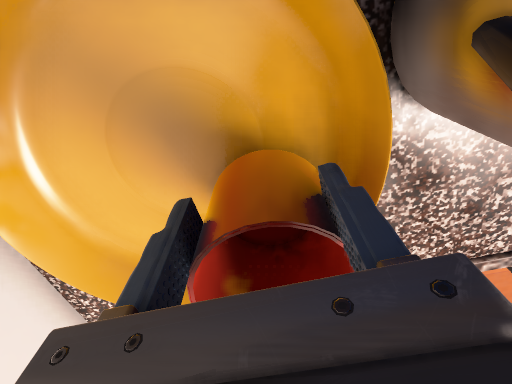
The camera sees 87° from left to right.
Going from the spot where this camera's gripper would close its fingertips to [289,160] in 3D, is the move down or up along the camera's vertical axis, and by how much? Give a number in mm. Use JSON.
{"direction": "up", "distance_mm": 23}

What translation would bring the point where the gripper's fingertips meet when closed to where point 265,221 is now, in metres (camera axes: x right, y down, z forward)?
(0.003, 0.010, -0.040)

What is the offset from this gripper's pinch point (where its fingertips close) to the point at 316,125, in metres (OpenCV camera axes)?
(0.046, -0.054, 0.054)

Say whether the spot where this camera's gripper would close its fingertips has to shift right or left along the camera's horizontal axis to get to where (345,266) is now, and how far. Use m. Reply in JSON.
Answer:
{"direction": "right", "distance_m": 0.052}

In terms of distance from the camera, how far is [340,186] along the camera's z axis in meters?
0.12

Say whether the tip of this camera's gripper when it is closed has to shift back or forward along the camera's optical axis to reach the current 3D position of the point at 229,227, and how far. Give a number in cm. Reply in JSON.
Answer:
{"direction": "back", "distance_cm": 3.5}

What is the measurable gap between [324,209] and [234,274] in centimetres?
9.0

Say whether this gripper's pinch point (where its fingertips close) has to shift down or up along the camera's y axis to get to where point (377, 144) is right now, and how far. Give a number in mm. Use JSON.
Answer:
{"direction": "up", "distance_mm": 34}

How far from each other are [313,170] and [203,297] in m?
0.11

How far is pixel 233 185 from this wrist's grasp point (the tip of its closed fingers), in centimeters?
1.5

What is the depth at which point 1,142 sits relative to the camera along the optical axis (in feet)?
0.66

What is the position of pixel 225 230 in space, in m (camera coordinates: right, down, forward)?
(-0.014, 0.017, 0.119)

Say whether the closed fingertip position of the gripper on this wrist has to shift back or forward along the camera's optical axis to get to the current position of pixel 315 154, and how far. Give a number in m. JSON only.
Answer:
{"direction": "forward", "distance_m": 0.066}

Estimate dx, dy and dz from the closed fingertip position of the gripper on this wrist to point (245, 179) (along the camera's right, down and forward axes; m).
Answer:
(-0.007, -0.010, 0.000)

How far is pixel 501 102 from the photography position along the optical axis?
0.379 feet

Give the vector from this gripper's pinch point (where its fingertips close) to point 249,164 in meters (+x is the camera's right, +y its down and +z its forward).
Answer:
(-0.005, -0.020, 0.017)

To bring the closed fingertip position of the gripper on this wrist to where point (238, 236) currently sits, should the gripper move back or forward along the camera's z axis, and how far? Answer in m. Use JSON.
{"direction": "forward", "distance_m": 0.071}

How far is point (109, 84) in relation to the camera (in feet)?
0.66

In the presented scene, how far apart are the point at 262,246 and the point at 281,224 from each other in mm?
120

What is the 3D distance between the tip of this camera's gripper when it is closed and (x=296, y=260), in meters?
0.08
